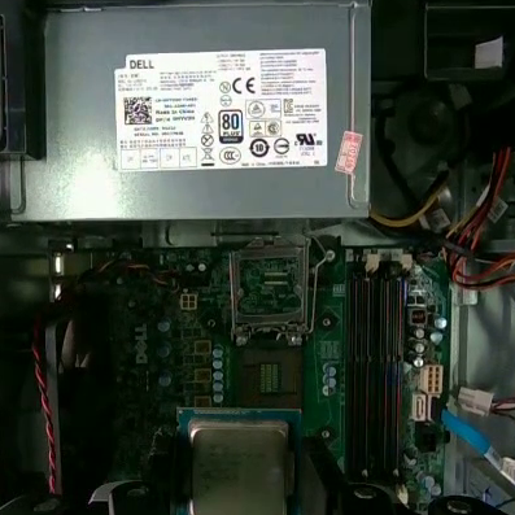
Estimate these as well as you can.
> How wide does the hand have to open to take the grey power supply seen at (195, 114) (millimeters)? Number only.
78
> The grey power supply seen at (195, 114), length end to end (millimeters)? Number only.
119
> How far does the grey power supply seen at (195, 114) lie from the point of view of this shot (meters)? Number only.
0.189
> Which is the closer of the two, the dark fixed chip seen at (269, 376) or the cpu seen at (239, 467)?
cpu
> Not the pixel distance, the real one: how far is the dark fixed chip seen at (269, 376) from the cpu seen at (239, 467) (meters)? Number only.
0.179
